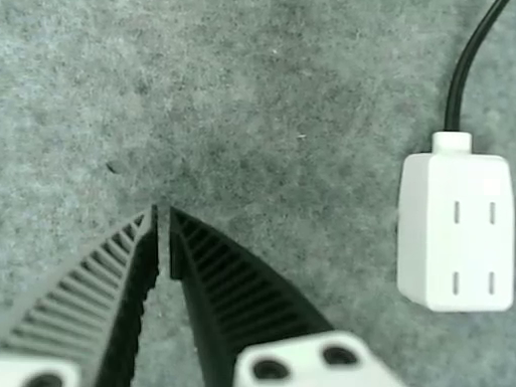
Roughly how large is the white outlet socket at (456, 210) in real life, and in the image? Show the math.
Physical size ~ 5.6 cm
Edges: (456, 133), (456, 311)
Size in the image = 311 - 133 = 178 px
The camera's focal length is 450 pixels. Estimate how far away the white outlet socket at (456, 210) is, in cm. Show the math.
Depth = focal length * physical size / size in the image = 450 * 5.6 / 178 = 14.2 cm
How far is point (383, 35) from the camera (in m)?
0.159
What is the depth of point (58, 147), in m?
0.142
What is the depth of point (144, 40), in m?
0.146
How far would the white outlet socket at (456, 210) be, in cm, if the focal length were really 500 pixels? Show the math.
Depth = focal length * physical size / size in the image = 500 * 5.6 / 178 = 15.7 cm
